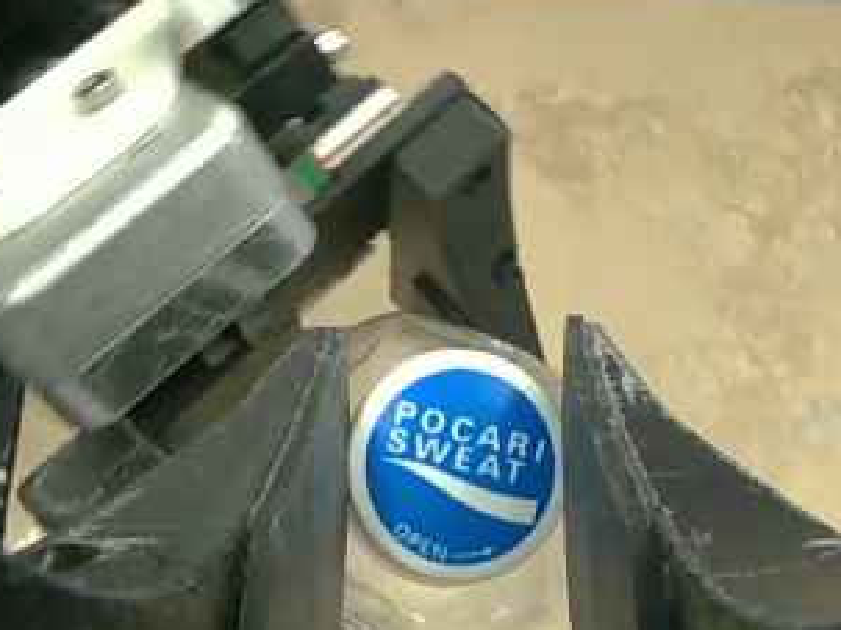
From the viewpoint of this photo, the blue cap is 11.6 centimeters away.
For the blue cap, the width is 1.8 centimeters.
